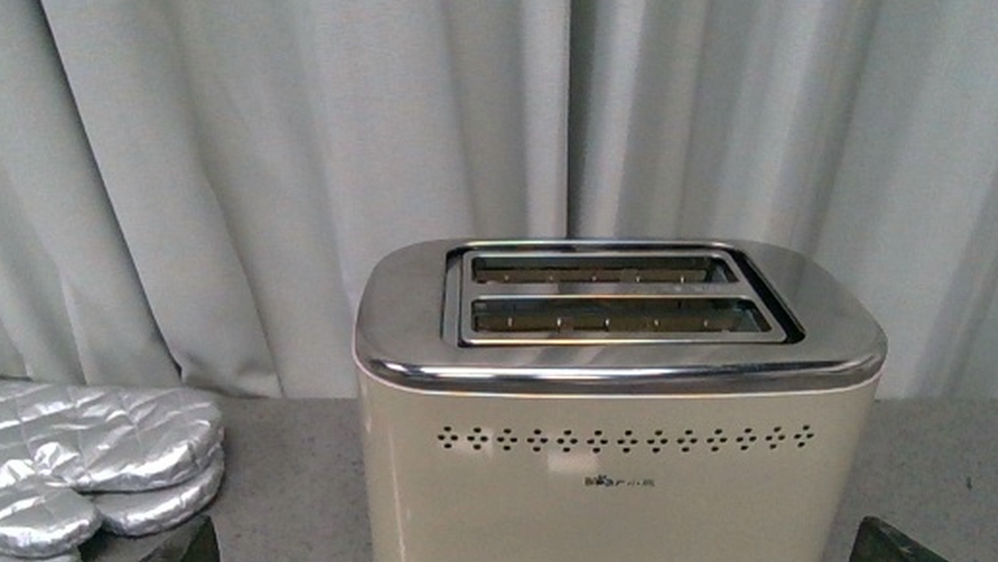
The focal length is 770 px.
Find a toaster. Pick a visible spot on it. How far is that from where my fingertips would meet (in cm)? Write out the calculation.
Where the fingertips would meet: at (517, 537), depth: about 10.0 cm
Toaster: at (612, 450), depth: about 34.3 cm
Forward = object depth - fingertip depth = 34.3 - 10.0 = 24.3 cm
Right of the fingertips: about 6.2 cm
Down from the fingertips: about 1.6 cm
Straight-line distance = sqrt(forward^2 + right^2 + down^2) = sqrt(24.3^2 + 6.2^2 + 1.6^2) = 25.1 cm
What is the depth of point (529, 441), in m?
0.343
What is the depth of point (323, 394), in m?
0.661
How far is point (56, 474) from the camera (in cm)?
49.6
